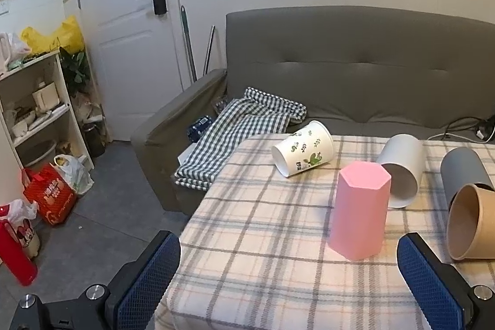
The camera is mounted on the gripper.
<question>Asked which side of the pink hexagonal cup at pixel <364, 182> the brown paper cup at pixel <488, 225> is on, which answer would be the truth, left or right?</question>
<answer>right</answer>
<question>Which piece, left or right, would the brown paper cup at pixel <488, 225> land in if the picture were sliced top to bottom at a point between the pink hexagonal cup at pixel <364, 182> and the brown paper cup at pixel <488, 225>?</question>
<answer>right</answer>
